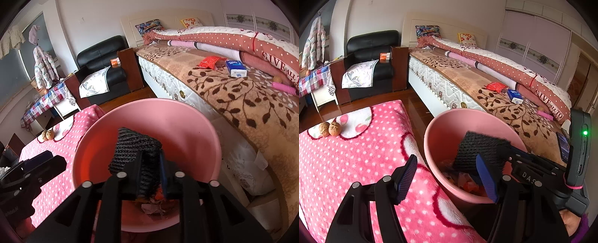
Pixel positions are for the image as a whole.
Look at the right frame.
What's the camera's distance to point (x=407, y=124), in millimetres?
Roughly 266 mm from the viewpoint.
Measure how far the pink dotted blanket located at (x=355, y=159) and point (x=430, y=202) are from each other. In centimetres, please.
Looks like 16.0 cm.
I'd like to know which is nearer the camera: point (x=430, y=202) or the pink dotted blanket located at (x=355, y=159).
Point (x=430, y=202) is nearer.
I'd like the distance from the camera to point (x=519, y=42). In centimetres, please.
Estimated at 171.8 cm.
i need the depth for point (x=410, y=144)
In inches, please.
Close to 8.1 in.
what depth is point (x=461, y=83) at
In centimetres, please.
Approximately 52.5 cm.
